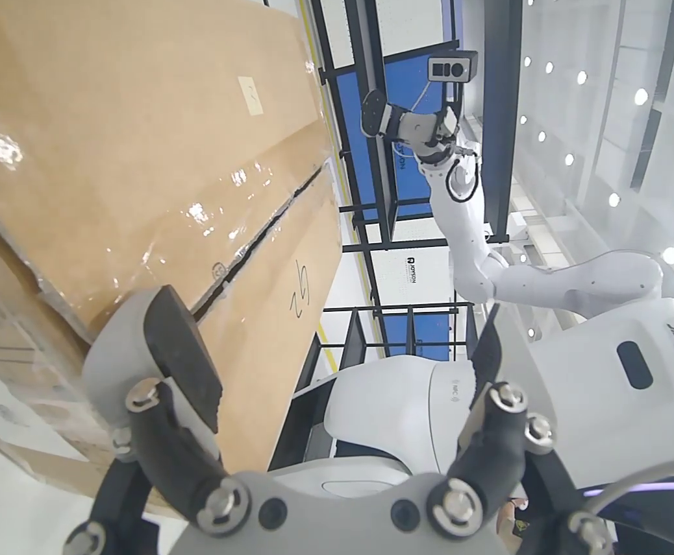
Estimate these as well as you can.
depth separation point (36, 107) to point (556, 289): 49 centimetres
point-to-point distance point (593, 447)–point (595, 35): 641 centimetres
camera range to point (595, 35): 424 centimetres
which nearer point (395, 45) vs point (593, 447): point (593, 447)
